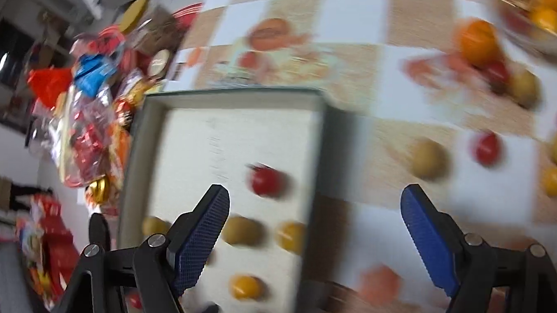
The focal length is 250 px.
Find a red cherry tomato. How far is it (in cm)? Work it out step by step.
Location: (266, 181)
Endpoints: (250, 180), (283, 181)
Apparent span = √((283 - 250)² + (181 - 180)²) = 33 px
Physical span ≈ 2.4 cm
Depth = focal length · physical span / apparent span = 250 · 2.4 / 33 = 18.2 cm
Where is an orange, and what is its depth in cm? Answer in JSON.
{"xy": [479, 45], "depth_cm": 14.6}
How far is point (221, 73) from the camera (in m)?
0.250
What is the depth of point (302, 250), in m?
0.148
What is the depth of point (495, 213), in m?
0.131
